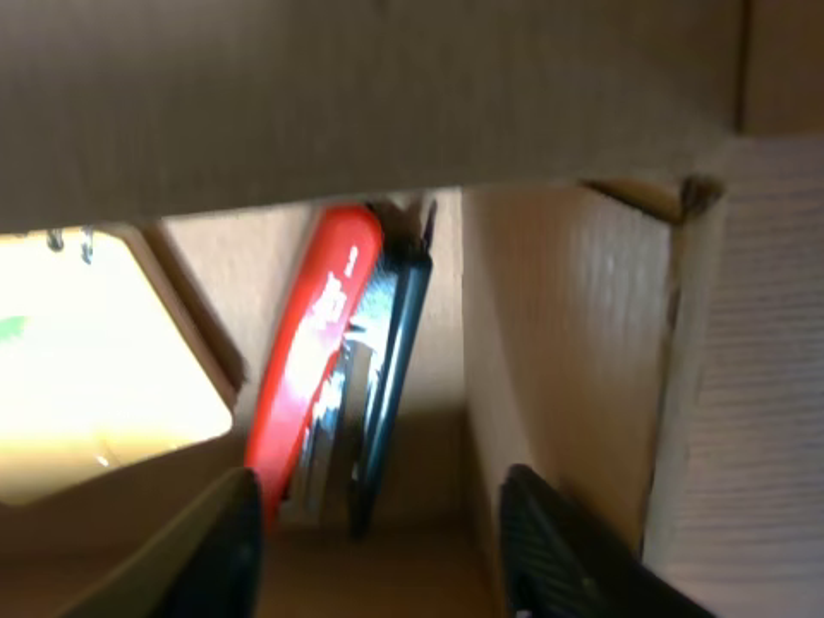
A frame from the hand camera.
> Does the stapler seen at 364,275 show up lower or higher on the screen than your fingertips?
higher
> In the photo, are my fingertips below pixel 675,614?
no
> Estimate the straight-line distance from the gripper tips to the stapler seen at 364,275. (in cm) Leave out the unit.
5.5
